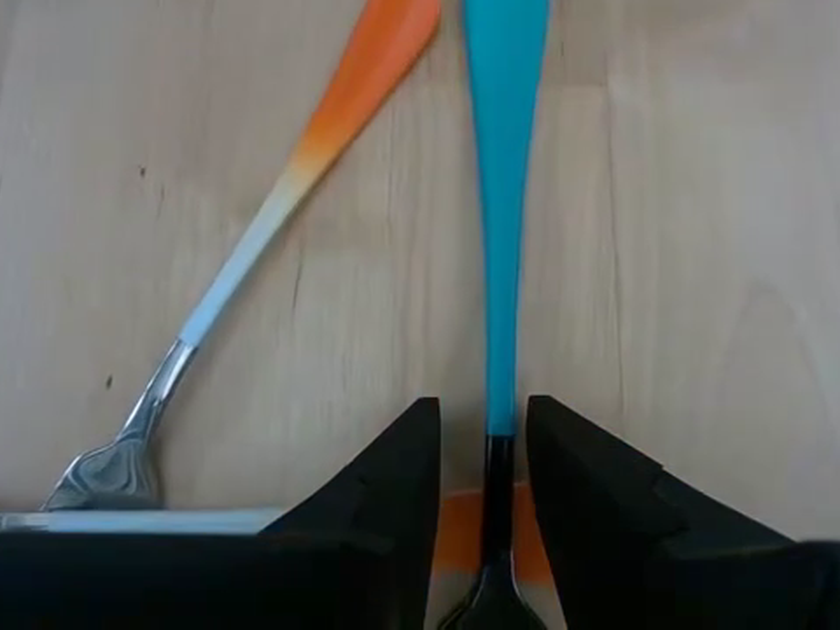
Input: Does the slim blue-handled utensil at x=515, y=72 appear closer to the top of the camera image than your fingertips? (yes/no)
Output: Yes
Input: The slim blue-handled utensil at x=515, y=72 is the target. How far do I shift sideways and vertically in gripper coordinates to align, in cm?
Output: 0.9 to the right; 6.4 up
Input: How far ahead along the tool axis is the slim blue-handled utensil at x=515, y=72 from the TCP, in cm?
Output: 4.0
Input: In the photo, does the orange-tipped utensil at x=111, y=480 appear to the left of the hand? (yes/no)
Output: Yes
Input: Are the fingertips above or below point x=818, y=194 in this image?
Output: Below
